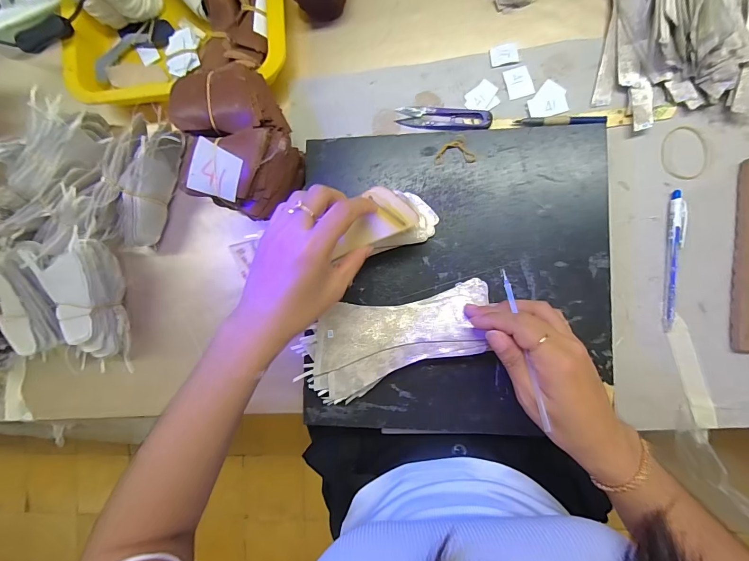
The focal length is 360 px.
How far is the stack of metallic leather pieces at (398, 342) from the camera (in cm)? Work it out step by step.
Edge pixels: (304, 367), (489, 299)
Real span: about 19.2 cm
Span in the image = sqrt((489 - 304)^2 + (367 - 299)^2) = 197 px
Depth = focal length * real span / span in the image = 360 * 19.2 / 197 = 35.1 cm
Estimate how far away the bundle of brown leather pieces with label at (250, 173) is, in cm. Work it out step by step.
Edge pixels: (181, 173), (305, 173)
Real span: about 12.8 cm
Span in the image = 305 - 181 = 124 px
Depth = focal length * real span / span in the image = 360 * 12.8 / 124 = 37.2 cm
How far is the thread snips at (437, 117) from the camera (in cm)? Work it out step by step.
Edge pixels: (397, 118), (492, 118)
Real span: about 10.3 cm
Span in the image = 492 - 397 = 95 px
Depth = focal length * real span / span in the image = 360 * 10.3 / 95 = 39.0 cm
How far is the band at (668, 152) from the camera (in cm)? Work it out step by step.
Edge pixels: (684, 125), (684, 180)
Real span: about 5.6 cm
Span in the image = 180 - 125 = 55 px
Depth = focal length * real span / span in the image = 360 * 5.6 / 55 = 36.7 cm
